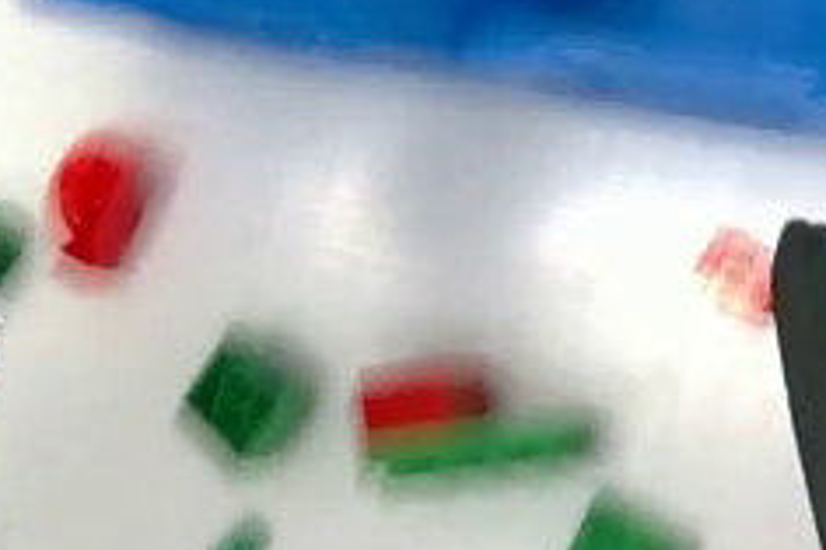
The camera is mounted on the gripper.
Tell me how wide the small green brick at pixel x=246, y=401 is. I need it in inches. Return JSON.
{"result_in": 1.4}
